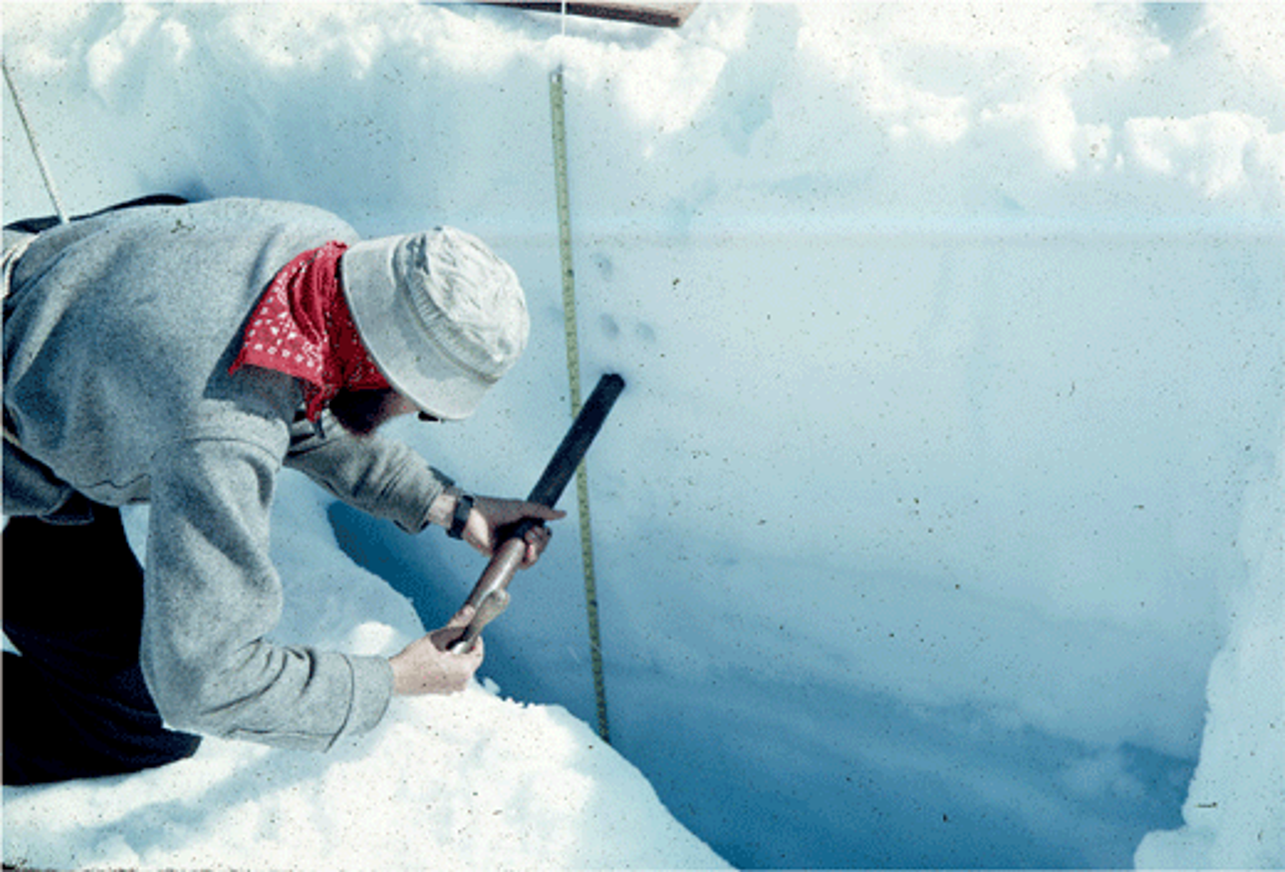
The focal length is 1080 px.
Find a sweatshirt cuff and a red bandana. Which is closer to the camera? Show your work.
Sweatshirt cuff: at (367, 694), depth ≈ 173.9 cm
Red bandana: at (310, 330), depth ≈ 151.9 cm
Comparison: 151.9 < 173.9
Closer to the camera: red bandana
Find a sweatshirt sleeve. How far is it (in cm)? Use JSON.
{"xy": [236, 613], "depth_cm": 149.2}
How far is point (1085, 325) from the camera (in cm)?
218.5
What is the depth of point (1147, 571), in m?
2.407
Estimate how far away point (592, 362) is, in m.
2.523
